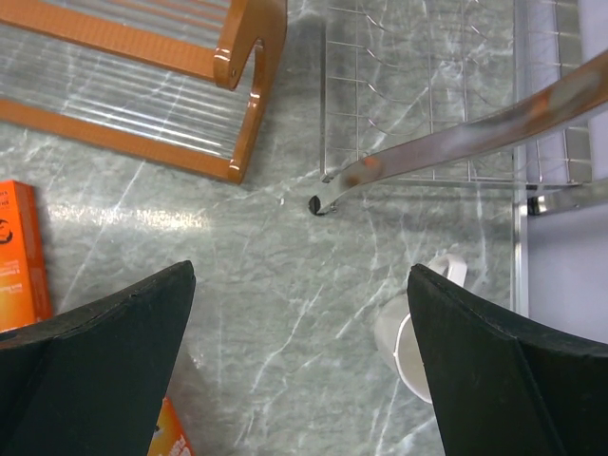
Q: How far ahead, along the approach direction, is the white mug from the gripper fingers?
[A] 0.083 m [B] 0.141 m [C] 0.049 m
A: C
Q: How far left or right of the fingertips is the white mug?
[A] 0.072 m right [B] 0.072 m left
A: A
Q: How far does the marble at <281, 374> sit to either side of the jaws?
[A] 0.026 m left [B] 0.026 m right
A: A
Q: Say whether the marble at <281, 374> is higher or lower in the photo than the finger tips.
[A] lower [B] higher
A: A
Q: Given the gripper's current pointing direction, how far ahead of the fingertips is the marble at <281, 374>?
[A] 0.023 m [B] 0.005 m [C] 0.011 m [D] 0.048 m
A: D
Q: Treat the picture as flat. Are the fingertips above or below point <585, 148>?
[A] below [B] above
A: A
